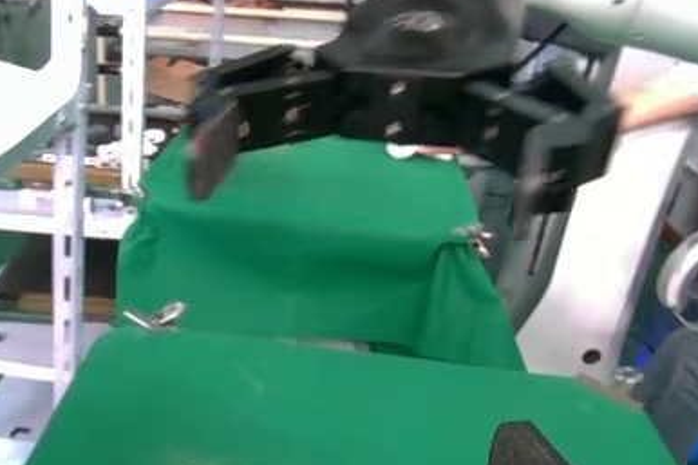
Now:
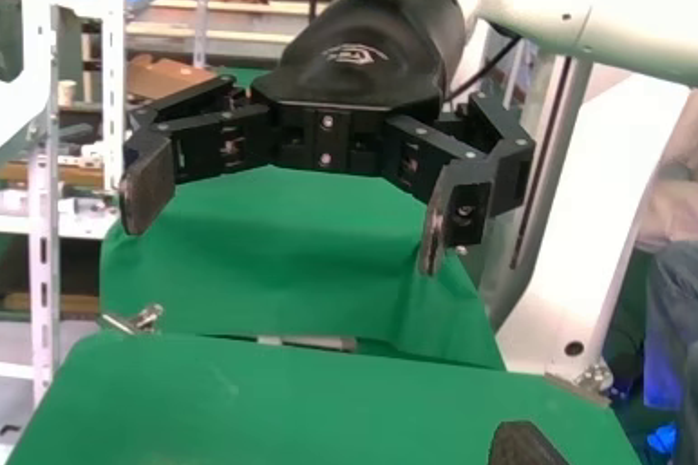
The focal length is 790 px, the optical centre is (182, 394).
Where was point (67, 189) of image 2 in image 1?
[87, 187]
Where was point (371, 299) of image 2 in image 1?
[391, 302]
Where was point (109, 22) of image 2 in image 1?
[130, 20]
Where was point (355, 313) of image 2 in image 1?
[374, 316]
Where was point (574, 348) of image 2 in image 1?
[591, 356]
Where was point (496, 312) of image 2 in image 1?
[513, 318]
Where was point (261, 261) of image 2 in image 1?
[280, 262]
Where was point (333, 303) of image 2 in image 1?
[352, 305]
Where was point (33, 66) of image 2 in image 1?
[62, 53]
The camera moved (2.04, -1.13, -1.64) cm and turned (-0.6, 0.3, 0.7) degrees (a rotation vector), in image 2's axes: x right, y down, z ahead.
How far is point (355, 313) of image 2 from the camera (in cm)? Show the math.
Match in image 1: (374, 316)
Lens distortion: small
Corrected for the turn = (374, 316) rotated by (0.6, -0.3, -0.7) degrees = (369, 305)
Parallax in x = 369 − 355 = 14 px
Pixels from centre = 369 − 182 = 187 px
Depth = (focal length × move right − pixels from centre × move ahead) ÷ parallax = (790 × 2.04 − 187 × (-1.64)) ÷ 14 = (1611.6 − (-306.68)) ÷ 14 = 1918.28 ÷ 14 = 137.0 cm
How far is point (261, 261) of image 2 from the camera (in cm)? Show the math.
Match in image 1: (280, 262)
Lens distortion: small
Corrected for the turn = (280, 262) rotated by (0.6, -0.3, -0.7) degrees = (274, 252)
Parallax in x = 274 − 261 = 13 px
Pixels from centre = 274 − 182 = 92 px
Depth = (focal length × move right − pixels from centre × move ahead) ÷ parallax = (790 × 2.04 − 92 × (-1.64)) ÷ 13 = (1611.6 − (-150.88)) ÷ 13 = 1762.48 ÷ 13 = 135.6 cm
